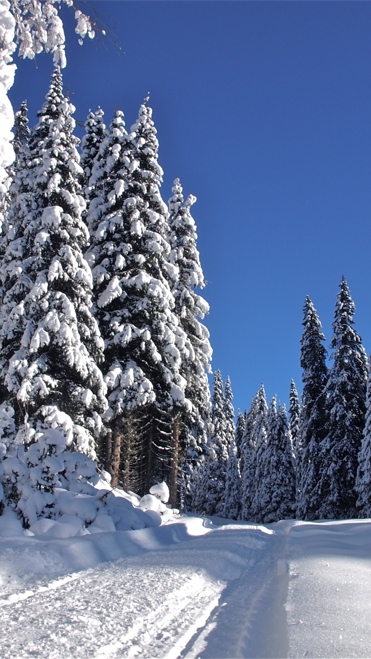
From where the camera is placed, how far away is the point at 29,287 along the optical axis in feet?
42.9

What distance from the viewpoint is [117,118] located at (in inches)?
712

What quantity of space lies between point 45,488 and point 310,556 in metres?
5.24

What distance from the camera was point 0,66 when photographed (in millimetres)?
4578

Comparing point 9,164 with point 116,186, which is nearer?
point 9,164

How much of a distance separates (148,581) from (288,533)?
283 inches

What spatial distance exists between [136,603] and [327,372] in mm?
27414

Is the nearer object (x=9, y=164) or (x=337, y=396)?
(x=9, y=164)

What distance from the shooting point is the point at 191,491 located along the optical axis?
34.1 meters

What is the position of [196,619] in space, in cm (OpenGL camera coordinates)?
(9, -248, -336)

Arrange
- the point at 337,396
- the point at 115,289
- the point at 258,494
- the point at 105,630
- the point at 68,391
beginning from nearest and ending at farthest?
1. the point at 105,630
2. the point at 68,391
3. the point at 115,289
4. the point at 337,396
5. the point at 258,494

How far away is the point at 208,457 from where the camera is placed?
20.2 metres

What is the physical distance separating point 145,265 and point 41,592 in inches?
534

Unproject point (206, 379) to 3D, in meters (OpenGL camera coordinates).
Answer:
(1.04, -2.51, -19.72)

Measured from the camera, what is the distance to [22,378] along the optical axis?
11.8 metres

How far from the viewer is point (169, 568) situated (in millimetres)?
4855

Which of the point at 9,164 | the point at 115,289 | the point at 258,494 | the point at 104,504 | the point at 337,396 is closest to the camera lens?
the point at 9,164

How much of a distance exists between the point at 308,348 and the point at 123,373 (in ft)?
61.3

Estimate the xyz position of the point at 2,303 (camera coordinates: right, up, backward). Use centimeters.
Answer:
(-625, 90, -1346)

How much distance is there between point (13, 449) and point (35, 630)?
620cm

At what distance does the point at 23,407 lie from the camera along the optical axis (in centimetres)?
1166

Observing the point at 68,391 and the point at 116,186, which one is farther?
the point at 116,186

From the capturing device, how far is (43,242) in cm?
1290
